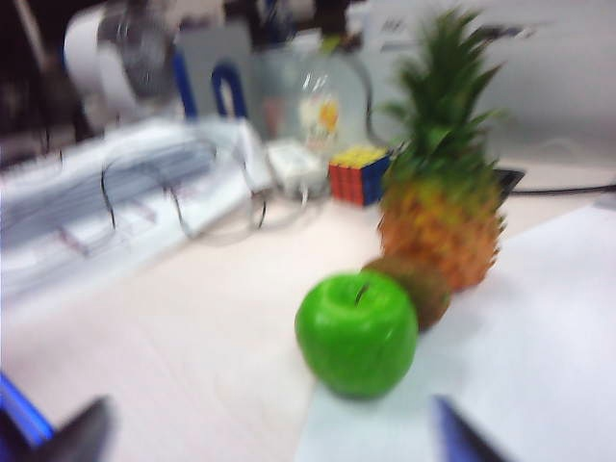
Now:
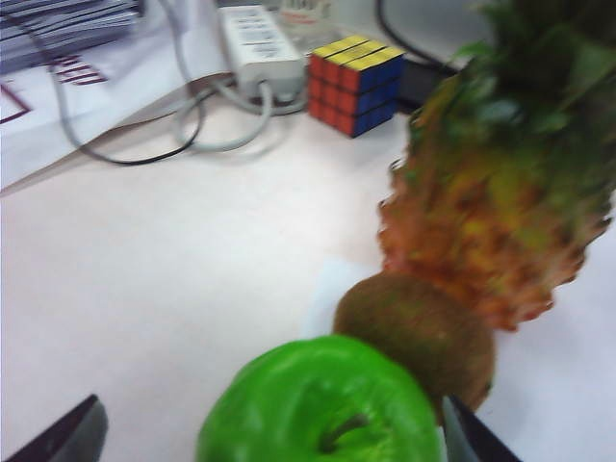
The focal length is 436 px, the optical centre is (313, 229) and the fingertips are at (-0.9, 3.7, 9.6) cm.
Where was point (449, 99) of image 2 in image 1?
[394, 164]
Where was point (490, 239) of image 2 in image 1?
[429, 223]
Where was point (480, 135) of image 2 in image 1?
[409, 176]
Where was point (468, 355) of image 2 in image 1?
[426, 279]
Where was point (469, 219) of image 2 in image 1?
[416, 216]
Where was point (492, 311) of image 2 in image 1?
[448, 270]
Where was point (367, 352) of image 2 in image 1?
[371, 273]
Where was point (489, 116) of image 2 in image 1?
[411, 167]
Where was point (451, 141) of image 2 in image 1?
[398, 182]
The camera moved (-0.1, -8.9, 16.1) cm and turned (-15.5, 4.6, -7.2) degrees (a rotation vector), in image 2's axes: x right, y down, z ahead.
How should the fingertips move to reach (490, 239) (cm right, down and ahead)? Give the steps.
In image 1: (429, 223)
Lens distortion: small
Without the rotation = (429, 223) rotated by (15.5, -4.6, 7.2) degrees = (403, 116)
Parallax in y = 116 - 239 = -123 px
Pixels from centre = 116 - 229 = -113 px
Depth = (focal length * move down - pixels from centre * move ahead) / parallax = (436 * (-8.9) - (-113) * 16.1) / (-123) = (-3880.4 - (-1819.3)) / (-123) = -2061.1 / (-123) = 16.8 cm
Right of the camera = (x - centre x) * depth / focal length = (490 - 313) * 16.8 / 436 = 6.8 cm
Down from the camera = (y - centre y) * depth / focal length = (239 - 229) * 16.8 / 436 = 0.4 cm
From the fingertips = (right, down, depth) - fingertips = (6.8, 0.4, 16.8) - (-0.9, 3.7, 9.6) = (7.7, -3.3, 7.2) cm
Between the fingers? no
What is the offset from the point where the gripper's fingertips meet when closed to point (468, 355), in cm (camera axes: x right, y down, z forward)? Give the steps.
In image 1: (426, 279)
Lens distortion: small
Without the rotation = (426, 279) rotated by (15.5, -4.6, 7.2) degrees = (390, 172)
Parallax in y = 172 - 355 = -183 px
Pixels from centre = 172 - 229 = -57 px
Depth = (focal length * move down - pixels from centre * move ahead) / parallax = (436 * (-8.9) - (-57) * 16.1) / (-183) = (-3880.4 - (-917.7)) / (-183) = -2962.7 / (-183) = 16.2 cm
Right of the camera = (x - centre x) * depth / focal length = (468 - 313) * 16.2 / 436 = 5.8 cm
Down from the camera = (y - centre y) * depth / focal length = (355 - 229) * 16.2 / 436 = 4.7 cm
From the fingertips = (right, down, depth) - fingertips = (5.8, 4.7, 16.2) - (-0.9, 3.7, 9.6) = (6.7, 1.0, 6.6) cm
Between the fingers? no
